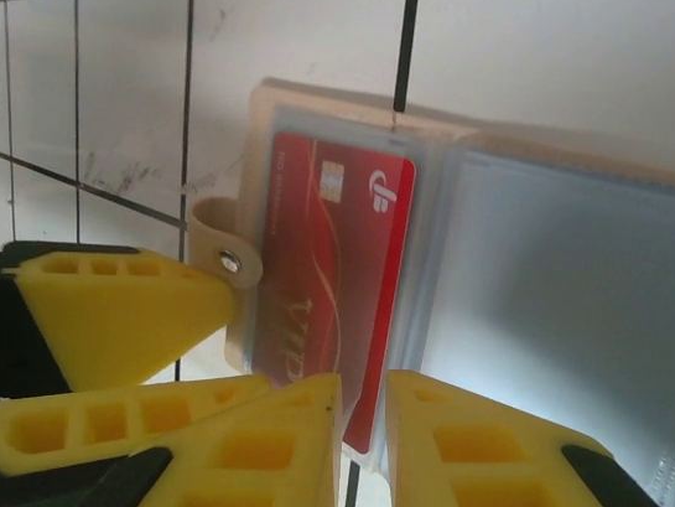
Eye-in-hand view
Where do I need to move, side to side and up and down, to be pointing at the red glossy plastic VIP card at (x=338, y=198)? 0.3 inches to the left, then 0.6 inches up
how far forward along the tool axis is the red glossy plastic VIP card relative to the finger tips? ~2.3 inches
